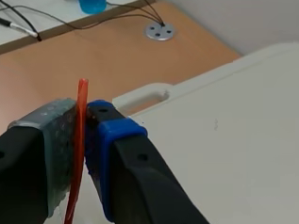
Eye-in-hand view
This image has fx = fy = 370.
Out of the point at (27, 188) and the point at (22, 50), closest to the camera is the point at (27, 188).
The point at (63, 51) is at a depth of 835 millimeters.
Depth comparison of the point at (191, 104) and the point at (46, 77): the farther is the point at (46, 77).
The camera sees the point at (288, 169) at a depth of 366 millimeters.
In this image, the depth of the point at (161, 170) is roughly 87 millimeters.
